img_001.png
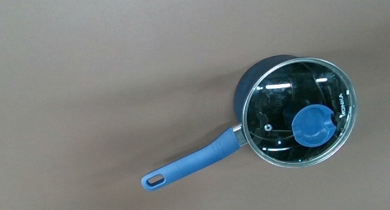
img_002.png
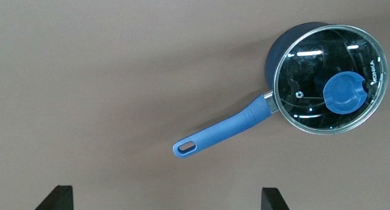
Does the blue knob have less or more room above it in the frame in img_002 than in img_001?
less

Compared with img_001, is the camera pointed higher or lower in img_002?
lower

